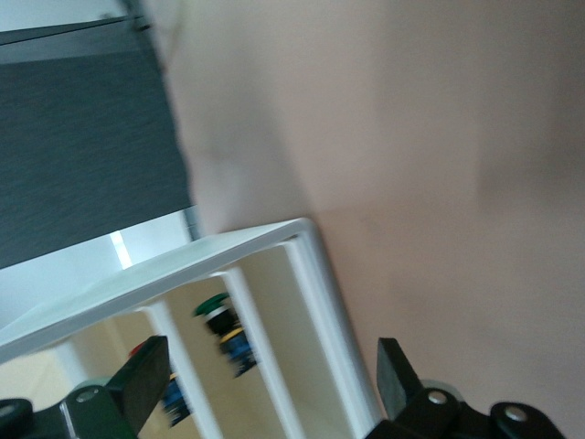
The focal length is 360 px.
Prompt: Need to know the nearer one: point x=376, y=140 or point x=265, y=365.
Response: Going with point x=376, y=140.

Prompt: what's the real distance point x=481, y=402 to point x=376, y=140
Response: They're about 18.9 centimeters apart.

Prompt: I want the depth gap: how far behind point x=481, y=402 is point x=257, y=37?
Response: 8.4 centimeters behind.

